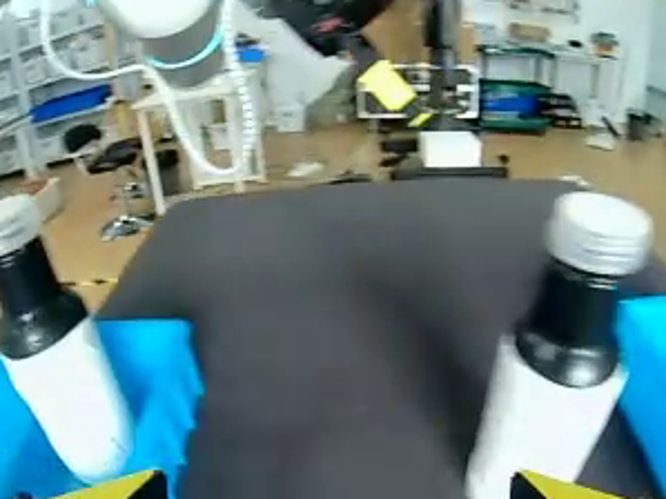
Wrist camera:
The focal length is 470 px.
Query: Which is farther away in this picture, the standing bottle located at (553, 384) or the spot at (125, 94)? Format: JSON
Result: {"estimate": "spot at (125, 94)"}
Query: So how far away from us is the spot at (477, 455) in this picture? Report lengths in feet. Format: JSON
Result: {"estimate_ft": 0.8}
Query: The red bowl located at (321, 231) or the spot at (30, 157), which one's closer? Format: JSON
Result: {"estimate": null}
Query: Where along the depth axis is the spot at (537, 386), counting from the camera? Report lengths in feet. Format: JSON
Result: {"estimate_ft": 0.6}
